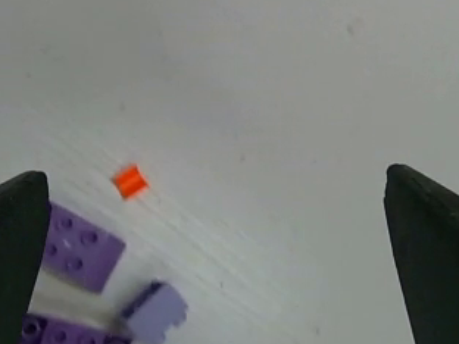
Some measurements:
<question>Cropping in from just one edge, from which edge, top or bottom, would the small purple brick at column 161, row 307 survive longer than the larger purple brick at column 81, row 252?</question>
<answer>Top</answer>
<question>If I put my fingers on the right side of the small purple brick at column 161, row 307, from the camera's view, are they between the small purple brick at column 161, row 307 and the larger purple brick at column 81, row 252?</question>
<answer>No</answer>
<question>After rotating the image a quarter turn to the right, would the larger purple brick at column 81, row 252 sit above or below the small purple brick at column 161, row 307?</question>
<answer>Above</answer>
